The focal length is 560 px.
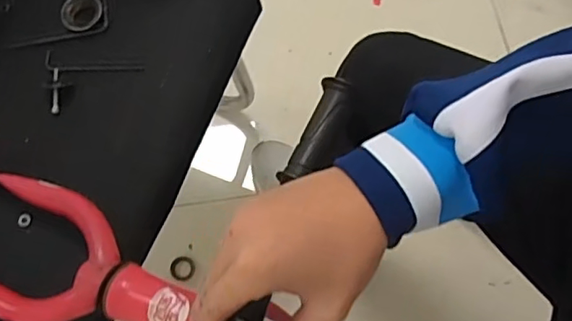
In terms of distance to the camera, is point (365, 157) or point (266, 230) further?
point (365, 157)

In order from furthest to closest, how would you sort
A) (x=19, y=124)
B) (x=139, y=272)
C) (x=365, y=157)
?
(x=19, y=124)
(x=139, y=272)
(x=365, y=157)

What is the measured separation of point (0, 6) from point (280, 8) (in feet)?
2.106

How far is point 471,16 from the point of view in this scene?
116.3cm

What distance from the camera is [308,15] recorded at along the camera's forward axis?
1.157 meters

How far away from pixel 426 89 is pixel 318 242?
122 mm

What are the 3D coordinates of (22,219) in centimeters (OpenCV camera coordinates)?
(-25.5, 5.7, 52.3)

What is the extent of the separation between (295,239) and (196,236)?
2.349 ft

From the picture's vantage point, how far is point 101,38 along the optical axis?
59.7 centimetres

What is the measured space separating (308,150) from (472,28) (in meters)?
0.882

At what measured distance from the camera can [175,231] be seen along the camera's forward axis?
3.284ft

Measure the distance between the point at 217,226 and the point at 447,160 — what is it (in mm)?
722

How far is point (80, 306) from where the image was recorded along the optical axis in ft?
1.456

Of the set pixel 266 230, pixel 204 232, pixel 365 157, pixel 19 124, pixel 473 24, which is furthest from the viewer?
pixel 473 24

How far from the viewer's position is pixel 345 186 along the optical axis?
31.9cm

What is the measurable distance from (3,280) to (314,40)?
2.591 ft

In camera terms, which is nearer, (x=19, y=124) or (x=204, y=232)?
(x=19, y=124)

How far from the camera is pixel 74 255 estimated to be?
0.503 meters

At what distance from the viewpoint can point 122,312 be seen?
16.96 inches

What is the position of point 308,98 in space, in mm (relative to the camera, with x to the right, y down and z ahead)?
(43, -120, 1101)

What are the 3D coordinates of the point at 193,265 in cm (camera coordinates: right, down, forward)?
(-16.1, 18.5, 96.8)

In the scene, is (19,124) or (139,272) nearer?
(139,272)

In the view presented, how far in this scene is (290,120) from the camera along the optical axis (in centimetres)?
108.8
